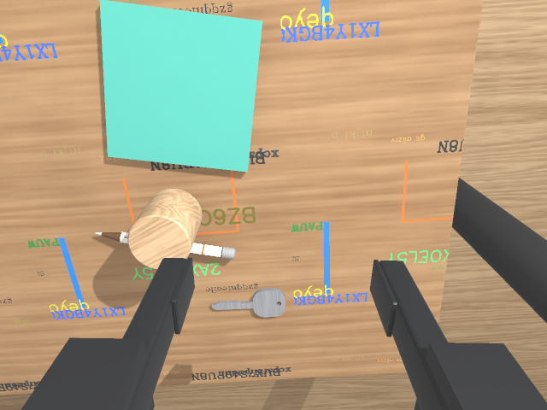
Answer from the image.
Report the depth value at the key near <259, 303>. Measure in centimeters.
30.0 centimeters

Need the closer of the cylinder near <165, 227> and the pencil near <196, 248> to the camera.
The cylinder

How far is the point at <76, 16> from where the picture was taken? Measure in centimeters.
22.2 centimeters

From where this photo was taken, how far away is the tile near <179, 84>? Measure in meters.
0.233 meters

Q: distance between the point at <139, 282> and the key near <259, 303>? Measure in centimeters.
9.3 centimeters

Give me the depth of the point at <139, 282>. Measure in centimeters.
29.5 centimeters

